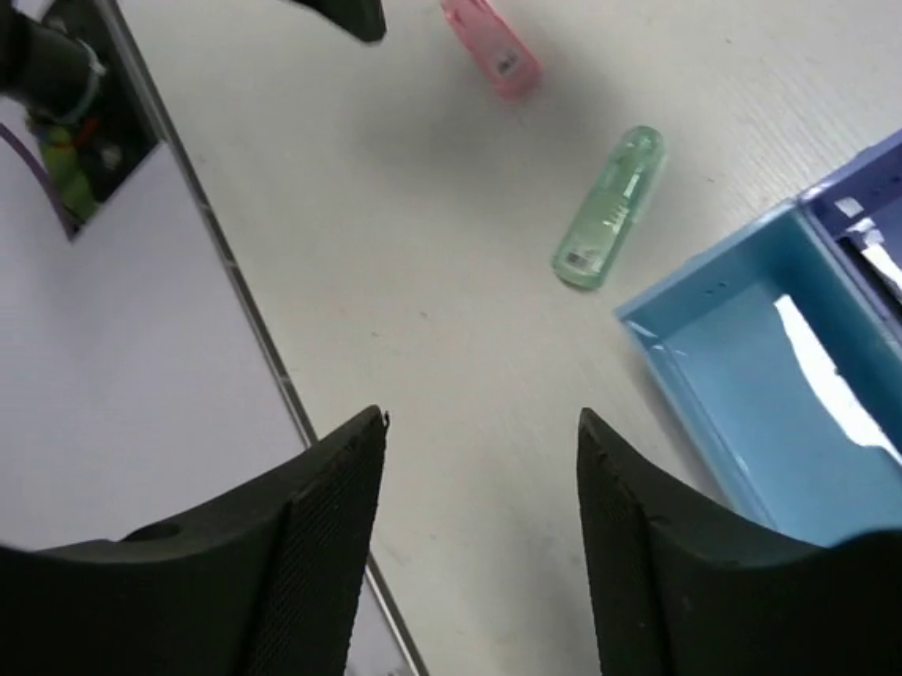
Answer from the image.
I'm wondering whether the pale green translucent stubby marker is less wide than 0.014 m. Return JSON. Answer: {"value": false}
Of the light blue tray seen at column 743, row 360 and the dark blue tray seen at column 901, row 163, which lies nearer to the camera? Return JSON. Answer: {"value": "dark blue tray"}
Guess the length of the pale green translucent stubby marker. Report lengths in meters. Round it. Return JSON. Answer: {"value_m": 0.09}
